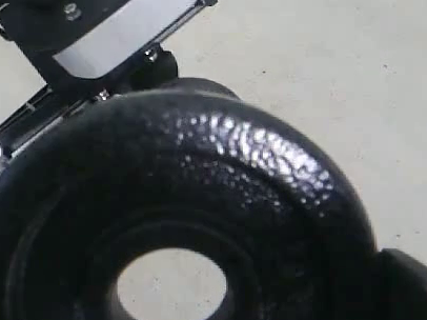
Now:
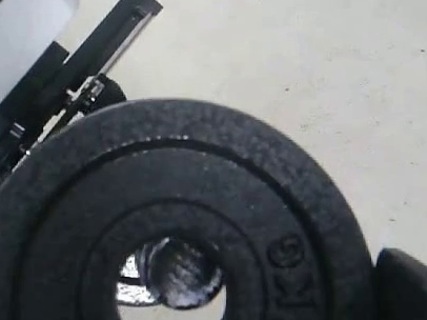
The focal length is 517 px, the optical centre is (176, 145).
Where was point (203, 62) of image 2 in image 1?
[190, 28]
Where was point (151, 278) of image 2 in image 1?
moved
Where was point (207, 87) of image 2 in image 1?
[190, 52]
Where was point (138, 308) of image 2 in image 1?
hidden
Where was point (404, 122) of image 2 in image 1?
[358, 121]
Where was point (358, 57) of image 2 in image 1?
[330, 58]
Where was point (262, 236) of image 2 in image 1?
moved
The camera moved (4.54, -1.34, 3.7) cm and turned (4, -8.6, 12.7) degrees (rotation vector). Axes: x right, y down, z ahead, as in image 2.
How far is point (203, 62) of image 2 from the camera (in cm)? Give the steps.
Same point in image 1: (190, 28)
Lens distortion: small
With the camera's turn undone = (190, 28) rotated by (-4, 8.6, -12.7) degrees = (245, 55)
Parallax in x = 245 - 203 = 42 px
Pixels from centre = 245 - 176 = 69 px
Depth = (focal length · move right - pixels from centre · move ahead) / parallax = (517 · 4.54 - 69 · 3.7) / 42 = (2347.18 - 255.3) / 42 = 2091.88 / 42 = 49.8 cm
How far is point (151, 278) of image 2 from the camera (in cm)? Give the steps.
Same point in image 1: it moved, so can't triangulate
Depth by eye ≈ 11.5 cm
